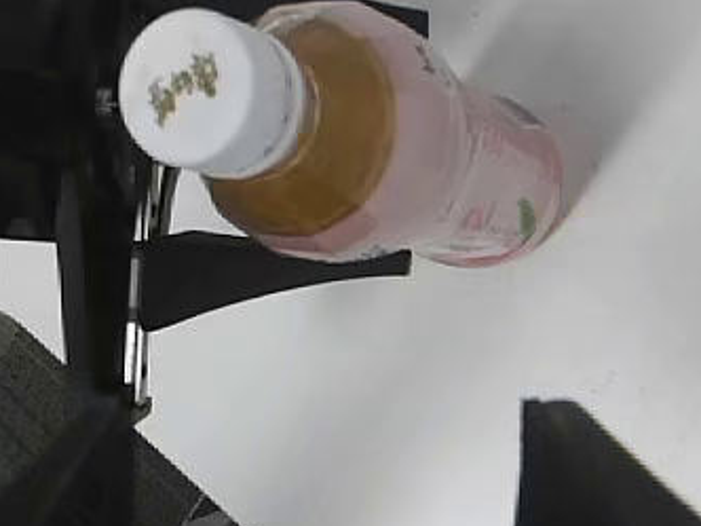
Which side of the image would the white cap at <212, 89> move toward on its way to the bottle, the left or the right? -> right
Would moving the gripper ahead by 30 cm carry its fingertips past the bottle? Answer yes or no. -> yes
